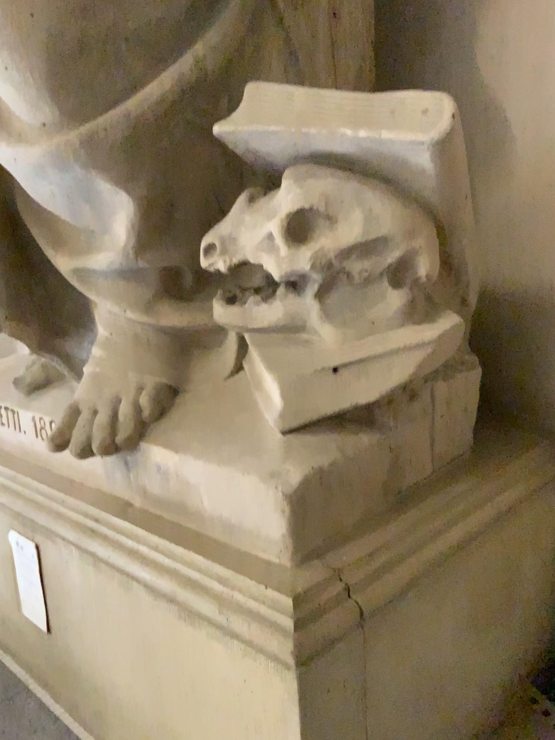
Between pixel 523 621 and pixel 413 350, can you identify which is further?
pixel 523 621

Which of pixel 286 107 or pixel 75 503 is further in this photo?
pixel 75 503

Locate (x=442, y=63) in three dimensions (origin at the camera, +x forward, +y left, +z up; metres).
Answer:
(1.59, -0.42, 0.78)

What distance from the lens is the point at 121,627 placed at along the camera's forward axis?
1102 millimetres

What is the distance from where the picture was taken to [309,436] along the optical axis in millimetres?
979

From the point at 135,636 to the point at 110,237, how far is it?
718 mm

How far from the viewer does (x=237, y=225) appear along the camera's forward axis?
1065 millimetres

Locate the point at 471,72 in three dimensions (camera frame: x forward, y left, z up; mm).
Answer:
(1518, -472, 725)

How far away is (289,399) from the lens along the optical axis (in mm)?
961

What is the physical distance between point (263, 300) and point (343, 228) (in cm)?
22

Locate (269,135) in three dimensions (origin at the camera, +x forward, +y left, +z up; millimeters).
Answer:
(983, 16, 368)

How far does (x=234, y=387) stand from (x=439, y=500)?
0.42 m

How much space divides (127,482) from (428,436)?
0.58 m

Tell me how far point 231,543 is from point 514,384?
90cm

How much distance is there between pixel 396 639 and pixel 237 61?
108cm

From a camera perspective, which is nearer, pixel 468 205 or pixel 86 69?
pixel 86 69

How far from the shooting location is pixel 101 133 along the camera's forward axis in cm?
102

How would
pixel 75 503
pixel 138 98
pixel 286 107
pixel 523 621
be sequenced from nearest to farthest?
1. pixel 286 107
2. pixel 138 98
3. pixel 75 503
4. pixel 523 621

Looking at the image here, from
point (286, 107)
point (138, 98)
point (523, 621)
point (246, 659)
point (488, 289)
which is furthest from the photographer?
point (488, 289)

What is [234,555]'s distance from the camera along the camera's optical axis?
0.94 metres

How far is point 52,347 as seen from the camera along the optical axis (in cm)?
139

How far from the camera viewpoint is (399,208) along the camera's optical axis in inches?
38.2

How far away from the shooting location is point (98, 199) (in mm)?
1106
